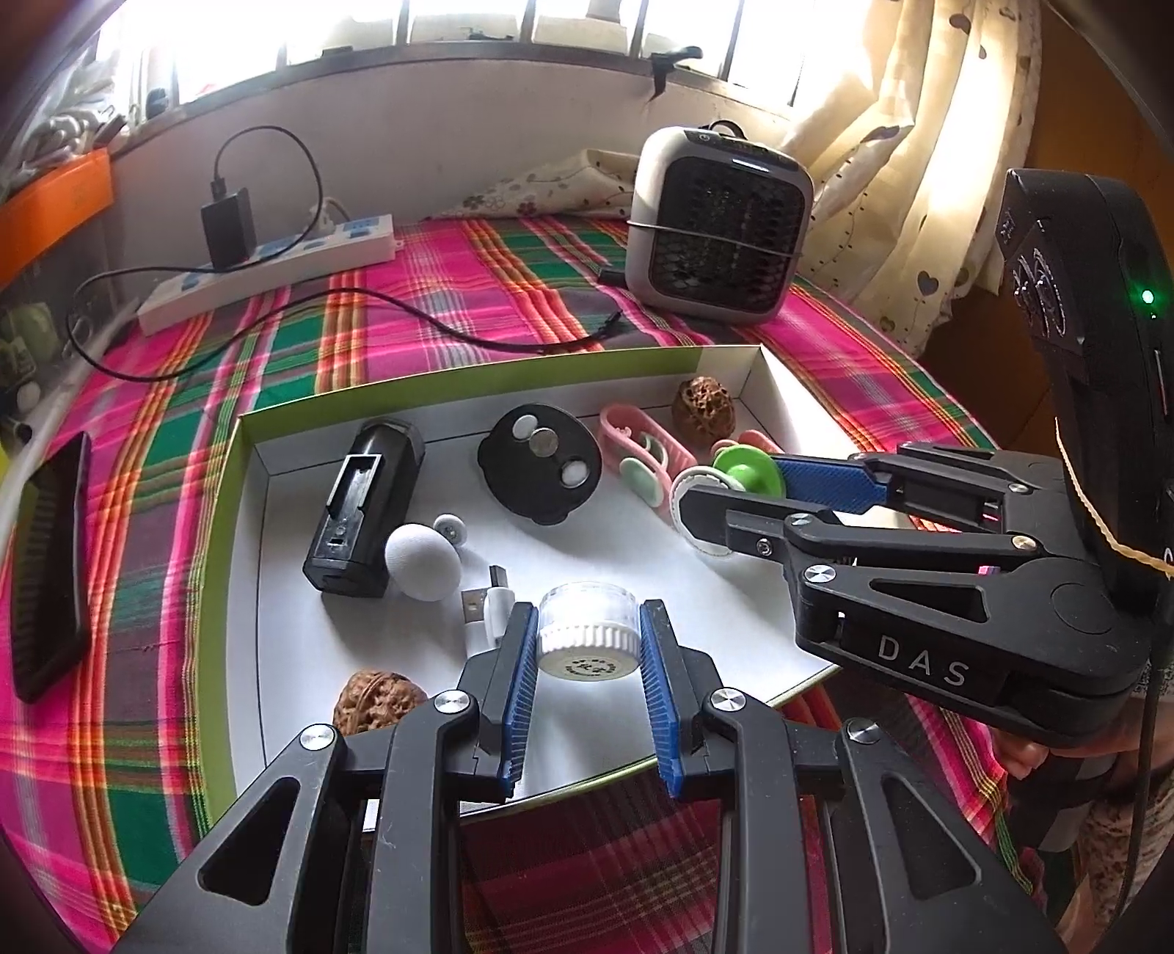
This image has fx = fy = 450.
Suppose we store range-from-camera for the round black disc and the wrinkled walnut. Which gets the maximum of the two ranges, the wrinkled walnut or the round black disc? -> The round black disc.
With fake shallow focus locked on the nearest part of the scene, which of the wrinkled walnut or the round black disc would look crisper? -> The wrinkled walnut.
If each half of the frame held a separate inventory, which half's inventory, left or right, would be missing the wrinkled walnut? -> Right.
